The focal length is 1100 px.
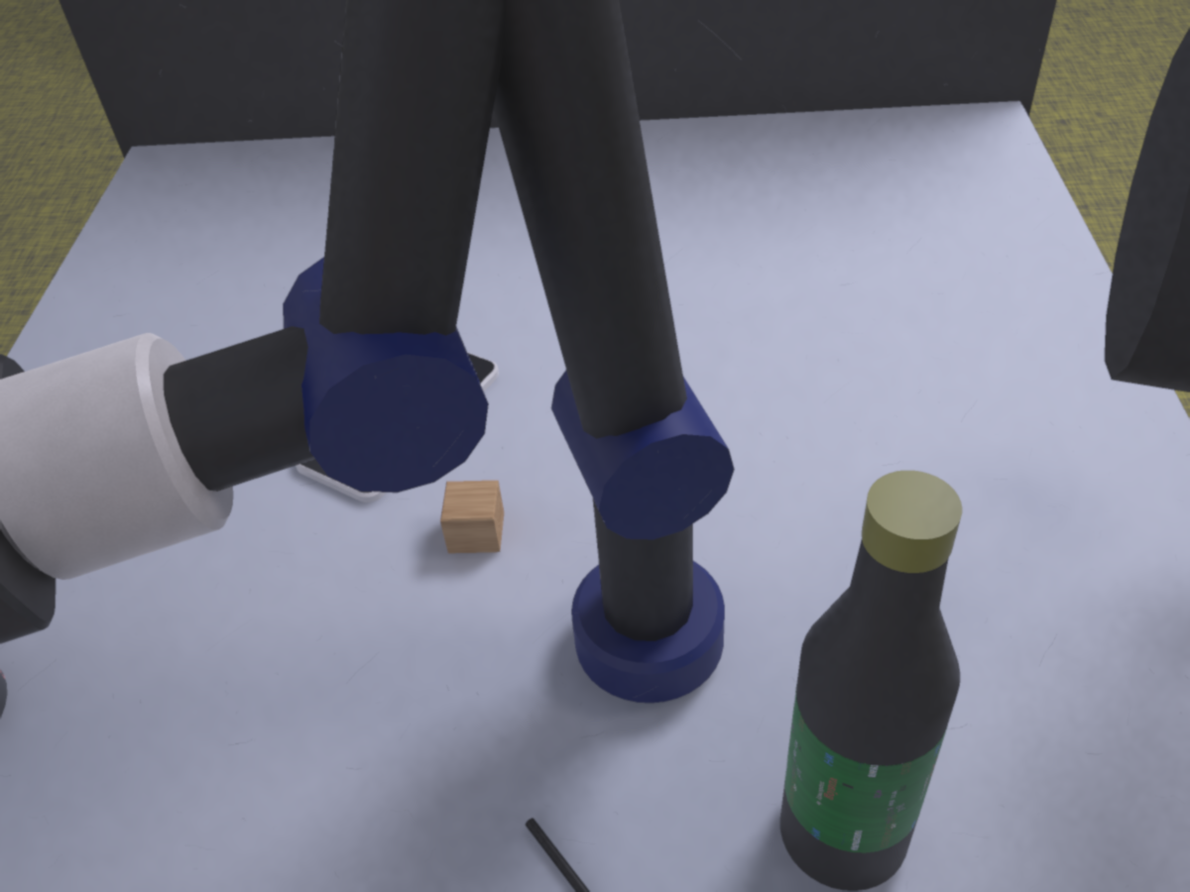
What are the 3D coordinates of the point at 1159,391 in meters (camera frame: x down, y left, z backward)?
(-0.035, -0.366, -0.710)

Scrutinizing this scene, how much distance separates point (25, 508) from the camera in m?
0.353

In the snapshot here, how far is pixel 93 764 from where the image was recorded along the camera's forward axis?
0.567 m

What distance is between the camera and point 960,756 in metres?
0.540

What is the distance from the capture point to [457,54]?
12.25 inches

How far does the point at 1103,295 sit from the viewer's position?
78.2cm

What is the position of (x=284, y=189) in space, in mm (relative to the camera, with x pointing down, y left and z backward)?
(-223, 270, -952)

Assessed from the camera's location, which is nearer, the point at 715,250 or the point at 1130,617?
the point at 1130,617

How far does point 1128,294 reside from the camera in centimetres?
34.2

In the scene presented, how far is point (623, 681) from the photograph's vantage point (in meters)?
0.558

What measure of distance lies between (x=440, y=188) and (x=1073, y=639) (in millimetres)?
431

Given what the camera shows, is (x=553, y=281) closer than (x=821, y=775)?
Yes

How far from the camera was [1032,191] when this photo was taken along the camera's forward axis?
879 mm

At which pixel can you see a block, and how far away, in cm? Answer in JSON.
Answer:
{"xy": [472, 516], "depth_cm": 63.0}

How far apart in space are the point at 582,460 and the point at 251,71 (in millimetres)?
671

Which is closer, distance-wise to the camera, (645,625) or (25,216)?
(645,625)

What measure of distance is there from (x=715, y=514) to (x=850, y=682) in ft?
0.880

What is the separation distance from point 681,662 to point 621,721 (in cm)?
4.8
